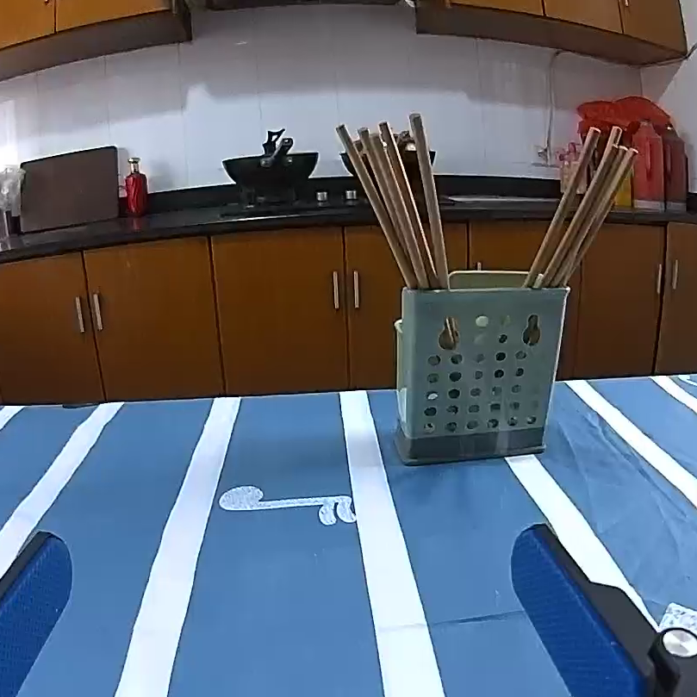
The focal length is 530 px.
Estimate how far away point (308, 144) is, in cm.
191.5
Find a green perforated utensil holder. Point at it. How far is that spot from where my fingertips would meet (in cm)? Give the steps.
Where the fingertips would meet: at (291, 518), depth ≈ 13.1 cm
Green perforated utensil holder: at (477, 378), depth ≈ 40.0 cm
Ahead = object depth - fingertip depth = 40.0 - 13.1 = 26.9 cm
Right of the fingertips ≈ 14.5 cm
Down from the fingertips ≈ -3.6 cm
Total distance = √(ahead² + right² + down²) = √(26.9² + 14.5² + (-3.6)²) = 30.8 cm
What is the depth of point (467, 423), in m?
0.41
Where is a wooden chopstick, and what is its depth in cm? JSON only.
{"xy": [348, 145], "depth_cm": 32.2}
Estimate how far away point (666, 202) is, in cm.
167.6
